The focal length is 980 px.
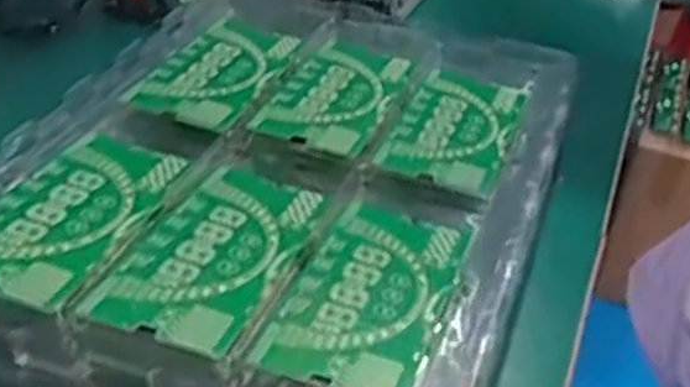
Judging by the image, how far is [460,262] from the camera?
0.790 meters

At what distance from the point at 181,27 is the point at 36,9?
0.224m

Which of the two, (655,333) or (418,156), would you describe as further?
(655,333)

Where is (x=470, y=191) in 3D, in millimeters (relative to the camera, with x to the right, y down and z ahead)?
(111, -2, 857)

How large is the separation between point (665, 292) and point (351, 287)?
533mm

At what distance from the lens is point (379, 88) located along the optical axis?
1.009m

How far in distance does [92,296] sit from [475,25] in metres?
0.880

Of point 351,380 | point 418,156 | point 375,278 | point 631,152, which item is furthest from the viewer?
point 631,152

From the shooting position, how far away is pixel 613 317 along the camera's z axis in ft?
5.053

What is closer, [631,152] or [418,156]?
[418,156]

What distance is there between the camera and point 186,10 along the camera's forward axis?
3.701 feet

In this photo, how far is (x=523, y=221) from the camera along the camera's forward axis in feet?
2.790

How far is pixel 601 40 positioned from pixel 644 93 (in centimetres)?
29.7

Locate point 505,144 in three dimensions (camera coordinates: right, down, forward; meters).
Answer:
(0.154, -0.048, 0.936)

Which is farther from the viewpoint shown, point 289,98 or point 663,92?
point 663,92

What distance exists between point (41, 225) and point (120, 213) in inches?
2.40

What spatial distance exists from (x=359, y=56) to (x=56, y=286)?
449mm

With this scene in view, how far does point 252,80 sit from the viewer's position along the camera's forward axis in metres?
0.991

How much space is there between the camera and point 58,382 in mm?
671

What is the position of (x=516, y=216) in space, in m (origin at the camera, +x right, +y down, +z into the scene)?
(0.150, 0.021, 0.848)

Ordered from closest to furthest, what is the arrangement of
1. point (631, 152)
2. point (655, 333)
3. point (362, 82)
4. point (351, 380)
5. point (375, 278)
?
point (351, 380) < point (375, 278) < point (362, 82) < point (655, 333) < point (631, 152)

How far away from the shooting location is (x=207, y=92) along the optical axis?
0.963 m

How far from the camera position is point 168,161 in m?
0.865
